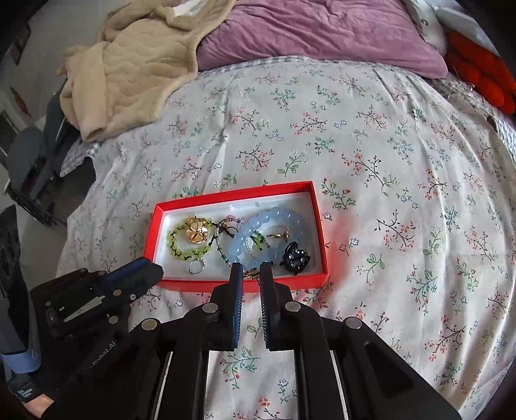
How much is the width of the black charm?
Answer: My estimate is 22 mm.
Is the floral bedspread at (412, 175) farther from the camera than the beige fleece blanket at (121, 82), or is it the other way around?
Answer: The beige fleece blanket, I'd say.
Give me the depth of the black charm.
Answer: About 160 mm from the camera.
